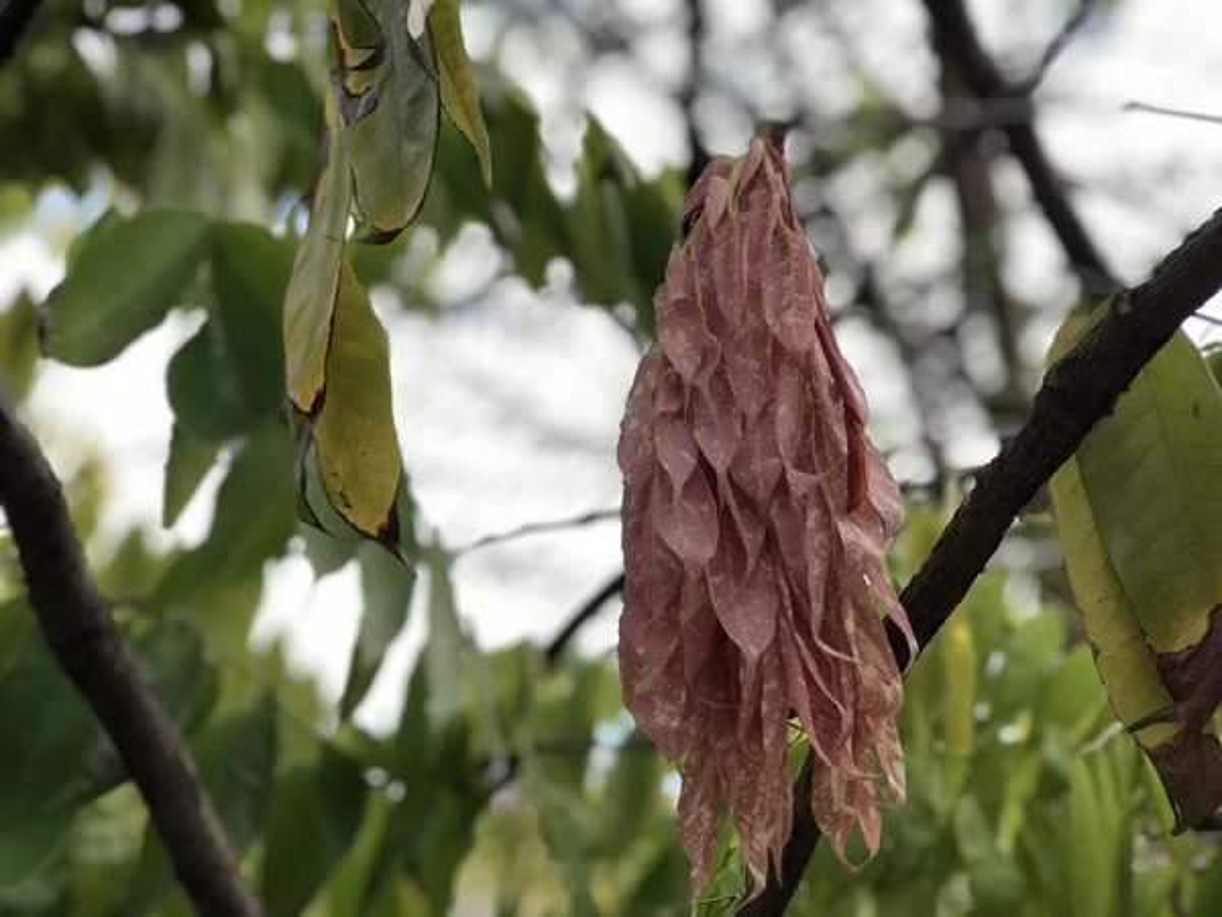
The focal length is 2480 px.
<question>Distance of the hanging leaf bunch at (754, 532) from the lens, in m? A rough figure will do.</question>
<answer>Around 0.75 m.</answer>
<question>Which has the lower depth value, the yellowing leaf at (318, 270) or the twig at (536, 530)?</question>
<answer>The yellowing leaf is the nearer one.</answer>
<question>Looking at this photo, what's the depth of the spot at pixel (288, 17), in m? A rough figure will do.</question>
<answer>That's 1.64 m.</answer>
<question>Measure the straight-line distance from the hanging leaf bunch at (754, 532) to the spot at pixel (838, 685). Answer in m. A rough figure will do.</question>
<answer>About 0.05 m apart.</answer>
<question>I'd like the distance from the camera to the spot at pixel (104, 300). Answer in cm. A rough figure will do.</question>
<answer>112 cm, roughly.</answer>
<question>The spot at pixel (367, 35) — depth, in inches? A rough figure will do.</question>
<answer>Maybe 29 in.</answer>
